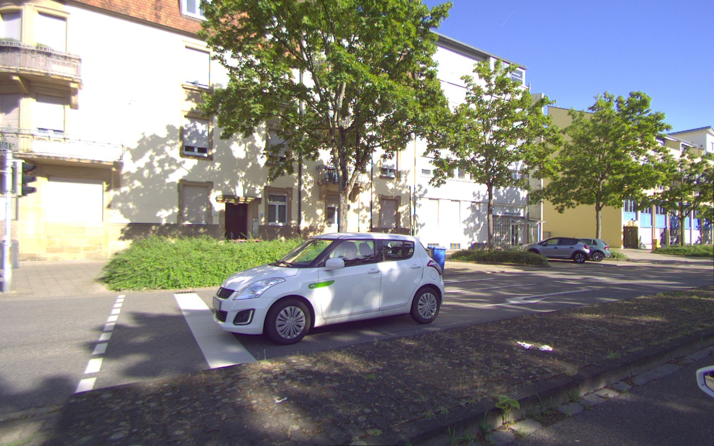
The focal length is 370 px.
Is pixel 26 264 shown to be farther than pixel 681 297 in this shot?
Yes

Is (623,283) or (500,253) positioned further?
(500,253)

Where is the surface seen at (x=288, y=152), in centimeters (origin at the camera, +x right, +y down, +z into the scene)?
(-417, -413, 2150)

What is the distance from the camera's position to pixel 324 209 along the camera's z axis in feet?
74.1

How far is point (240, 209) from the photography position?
2211 centimetres

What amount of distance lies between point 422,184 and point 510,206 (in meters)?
10.5

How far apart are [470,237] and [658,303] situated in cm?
2307

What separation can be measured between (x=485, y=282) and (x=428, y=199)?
1622 centimetres

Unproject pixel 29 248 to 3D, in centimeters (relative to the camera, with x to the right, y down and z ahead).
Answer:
(-1408, 92, 1559)

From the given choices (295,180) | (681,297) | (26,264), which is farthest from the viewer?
(295,180)

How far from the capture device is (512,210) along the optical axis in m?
32.6

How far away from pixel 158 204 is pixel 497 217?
25.6 meters

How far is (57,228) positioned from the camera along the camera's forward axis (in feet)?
52.7

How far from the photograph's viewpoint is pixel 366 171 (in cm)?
2413

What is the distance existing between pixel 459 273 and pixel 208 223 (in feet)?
42.5

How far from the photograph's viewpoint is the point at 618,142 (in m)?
24.0

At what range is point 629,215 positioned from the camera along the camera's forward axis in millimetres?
43848

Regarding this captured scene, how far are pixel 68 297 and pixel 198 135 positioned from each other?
1268 centimetres

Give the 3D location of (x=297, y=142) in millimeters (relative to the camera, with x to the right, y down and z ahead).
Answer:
(-2968, -3821, 17532)

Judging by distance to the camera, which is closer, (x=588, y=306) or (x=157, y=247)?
(x=588, y=306)

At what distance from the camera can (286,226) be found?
21.4m

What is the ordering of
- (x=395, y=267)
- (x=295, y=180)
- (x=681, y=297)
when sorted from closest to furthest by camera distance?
(x=395, y=267) < (x=681, y=297) < (x=295, y=180)

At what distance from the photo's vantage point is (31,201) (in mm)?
15603
